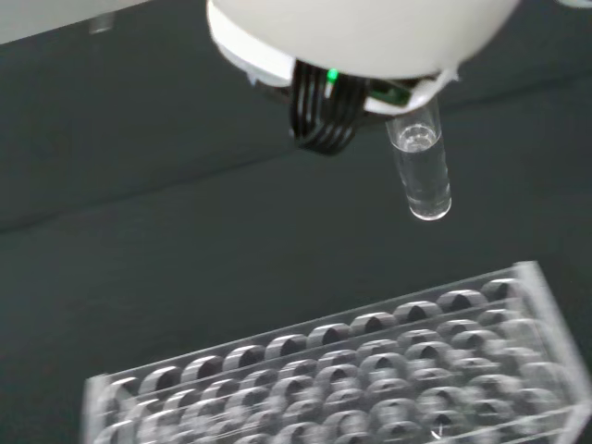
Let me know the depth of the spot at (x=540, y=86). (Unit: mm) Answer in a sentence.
The spot at (x=540, y=86) is at a depth of 488 mm.
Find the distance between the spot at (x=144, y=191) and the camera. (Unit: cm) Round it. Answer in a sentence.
The spot at (x=144, y=191) lies at roughly 51 cm from the camera.
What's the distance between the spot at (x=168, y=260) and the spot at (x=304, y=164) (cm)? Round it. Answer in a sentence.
Measured in 3D, the distance from the spot at (x=168, y=260) to the spot at (x=304, y=164) is 14 cm.
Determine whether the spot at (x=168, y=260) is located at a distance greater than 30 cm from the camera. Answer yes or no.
Yes
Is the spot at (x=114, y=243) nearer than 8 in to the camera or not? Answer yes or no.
No
